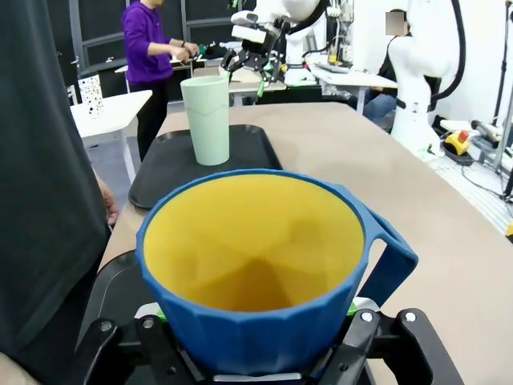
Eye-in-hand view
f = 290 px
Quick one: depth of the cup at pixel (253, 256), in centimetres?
14.2 cm
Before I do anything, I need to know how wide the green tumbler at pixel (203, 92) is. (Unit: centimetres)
7.1 cm
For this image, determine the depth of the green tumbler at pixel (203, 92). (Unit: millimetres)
458 mm
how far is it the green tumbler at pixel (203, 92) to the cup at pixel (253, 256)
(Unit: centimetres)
38.5 cm
